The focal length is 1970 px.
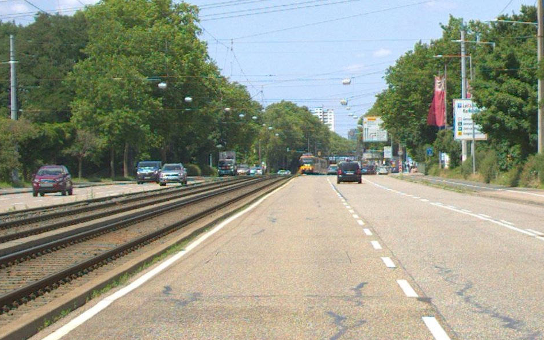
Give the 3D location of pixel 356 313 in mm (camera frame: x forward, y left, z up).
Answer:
(19323, -830, -1396)

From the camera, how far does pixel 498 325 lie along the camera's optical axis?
59.4 ft

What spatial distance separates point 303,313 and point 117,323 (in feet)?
6.76

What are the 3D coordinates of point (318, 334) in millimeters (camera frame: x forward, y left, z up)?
(17079, -403, -1416)

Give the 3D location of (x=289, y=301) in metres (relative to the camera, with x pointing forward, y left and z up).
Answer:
(20.91, -0.19, -1.38)

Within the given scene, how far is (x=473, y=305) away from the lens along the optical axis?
2020cm

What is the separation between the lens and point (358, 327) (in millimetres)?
17766

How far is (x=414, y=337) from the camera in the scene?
16668 mm

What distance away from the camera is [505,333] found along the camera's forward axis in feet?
56.4

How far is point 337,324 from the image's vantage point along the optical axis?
1823cm

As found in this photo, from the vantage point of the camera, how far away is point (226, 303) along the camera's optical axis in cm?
2073

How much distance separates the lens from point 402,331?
17374 mm

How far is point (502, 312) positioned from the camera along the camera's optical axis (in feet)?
63.9

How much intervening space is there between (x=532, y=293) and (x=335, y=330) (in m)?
5.34
